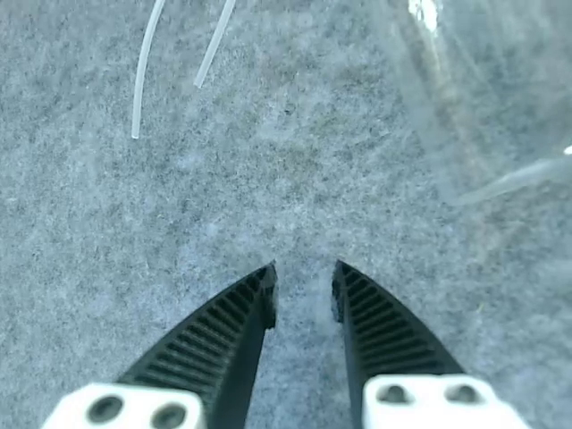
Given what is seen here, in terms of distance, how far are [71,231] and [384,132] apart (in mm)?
134

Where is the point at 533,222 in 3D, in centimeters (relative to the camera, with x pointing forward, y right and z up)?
(10.9, 6.6, -0.2)

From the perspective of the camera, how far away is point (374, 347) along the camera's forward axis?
9.1cm

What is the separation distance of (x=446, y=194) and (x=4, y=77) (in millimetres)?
192

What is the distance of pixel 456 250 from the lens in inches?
4.56

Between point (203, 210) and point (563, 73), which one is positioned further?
point (203, 210)

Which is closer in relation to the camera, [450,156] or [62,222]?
[450,156]

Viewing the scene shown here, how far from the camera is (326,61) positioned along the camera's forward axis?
0.127 meters

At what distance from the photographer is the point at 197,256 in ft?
0.487

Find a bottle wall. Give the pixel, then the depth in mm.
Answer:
(437,97), 116 mm

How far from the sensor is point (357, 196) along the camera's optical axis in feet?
0.412

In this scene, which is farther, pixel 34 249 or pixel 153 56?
pixel 34 249

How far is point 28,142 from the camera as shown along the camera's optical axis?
6.99 inches

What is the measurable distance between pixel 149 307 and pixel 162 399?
0.292 feet

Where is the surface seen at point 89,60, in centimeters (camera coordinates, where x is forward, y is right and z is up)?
(16.2, -7.8, 6.1)

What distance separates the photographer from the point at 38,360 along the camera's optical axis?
0.602 feet

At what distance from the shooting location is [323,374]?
0.437ft

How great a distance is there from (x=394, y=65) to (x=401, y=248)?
0.054m
